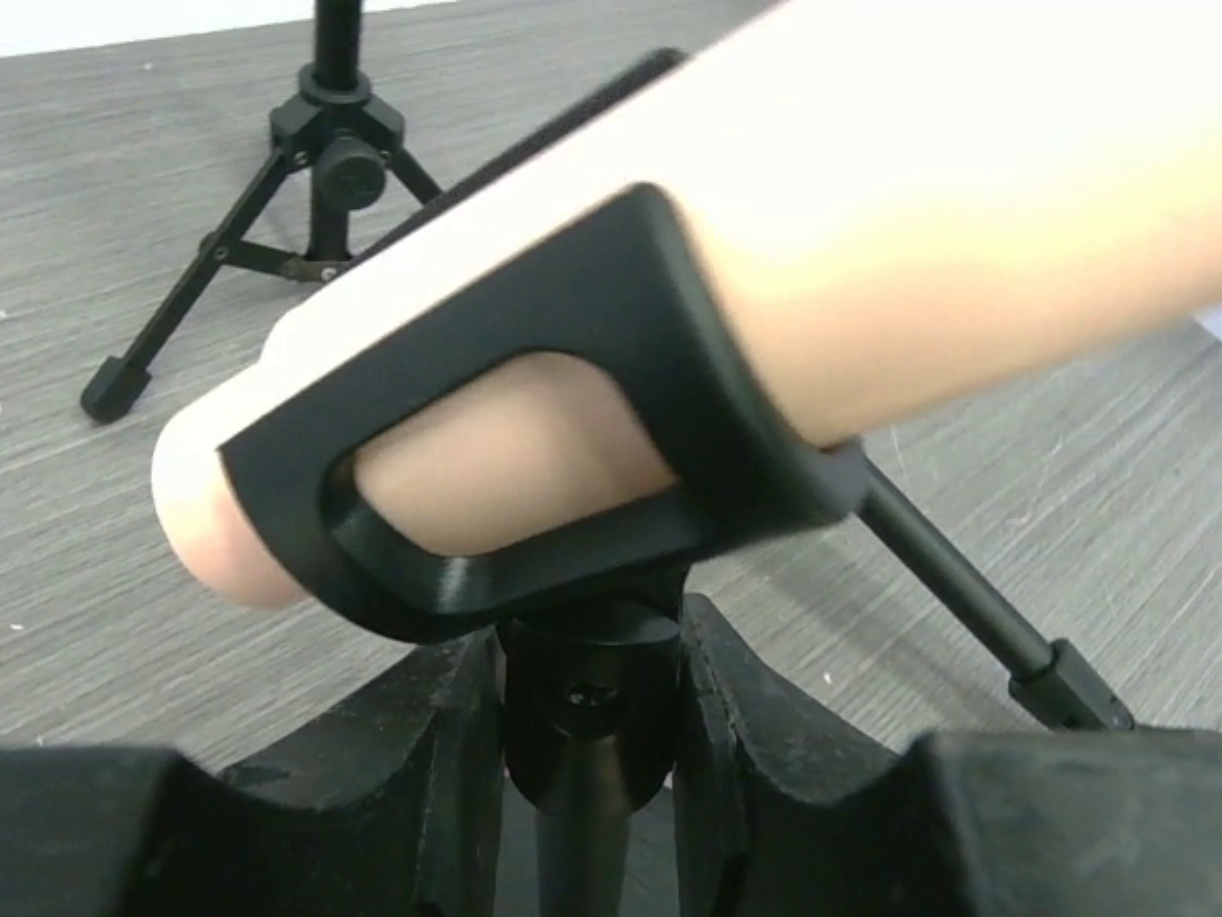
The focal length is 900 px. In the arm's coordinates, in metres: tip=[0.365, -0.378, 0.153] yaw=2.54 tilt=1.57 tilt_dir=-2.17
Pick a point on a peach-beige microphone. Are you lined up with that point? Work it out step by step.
Peach-beige microphone: pixel (978, 185)
Where the gripper would land if it went straight down: (469, 858)
Offset right in the image ≈ 0.002 m
Offset up in the image ≈ -0.029 m (as if seen from straight overhead; perspective puts the point's pixel above the landing spot)
Image right, in the arm's axes = (cos(yaw), sin(yaw)) = (cos(2.54), sin(2.54)) = (-0.824, 0.566)
Image up, in the arm's axes = (-sin(yaw), cos(yaw)) = (-0.566, -0.824)
Move = offset right × image right + offset up × image up = 0.002 × (-0.824, 0.566) + (-0.029) × (-0.566, -0.824) = (0.015, 0.025) m
New position = tip + move = (0.365, -0.378) + (0.015, 0.025) = (0.380, -0.353) m
Length of the move = √(0.015² + 0.025²) = 0.029 m
Lined up (within 0.02 m)? 0.029 ≥ 0.02, so no
